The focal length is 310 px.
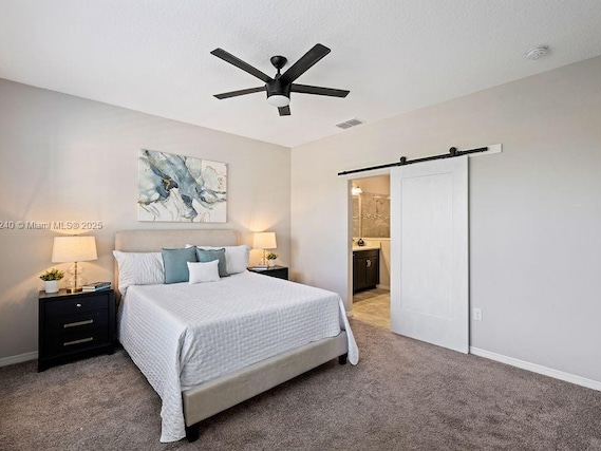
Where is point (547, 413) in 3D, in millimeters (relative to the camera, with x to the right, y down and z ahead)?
(1724, 1311, 2159)

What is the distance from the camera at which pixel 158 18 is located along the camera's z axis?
207 cm

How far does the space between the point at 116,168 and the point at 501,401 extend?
168 inches

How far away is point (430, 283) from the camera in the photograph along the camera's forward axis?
347cm

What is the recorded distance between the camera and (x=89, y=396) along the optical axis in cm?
236

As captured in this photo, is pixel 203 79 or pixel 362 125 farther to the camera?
pixel 362 125

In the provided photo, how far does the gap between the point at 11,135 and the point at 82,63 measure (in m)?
1.08

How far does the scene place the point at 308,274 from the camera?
16.4ft

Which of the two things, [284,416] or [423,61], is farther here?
[423,61]

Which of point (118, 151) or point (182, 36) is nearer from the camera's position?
point (182, 36)

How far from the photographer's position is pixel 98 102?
3435 mm

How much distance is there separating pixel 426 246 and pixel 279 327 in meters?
2.01

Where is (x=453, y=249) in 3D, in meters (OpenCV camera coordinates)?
(1.62, 0.26, 3.28)

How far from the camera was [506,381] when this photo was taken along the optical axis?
2587mm

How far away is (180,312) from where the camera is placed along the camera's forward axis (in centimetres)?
230

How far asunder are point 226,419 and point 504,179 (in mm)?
3124

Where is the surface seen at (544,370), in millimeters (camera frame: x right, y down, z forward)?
(2136, 1266, 2710)

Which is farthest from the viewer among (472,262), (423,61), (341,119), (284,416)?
(341,119)

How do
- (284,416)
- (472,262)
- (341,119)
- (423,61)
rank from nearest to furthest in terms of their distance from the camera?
(284,416)
(423,61)
(472,262)
(341,119)

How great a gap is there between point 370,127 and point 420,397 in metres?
3.15

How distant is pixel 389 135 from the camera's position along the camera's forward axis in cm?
389

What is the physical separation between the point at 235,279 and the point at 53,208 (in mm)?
1970

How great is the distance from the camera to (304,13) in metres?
2.02
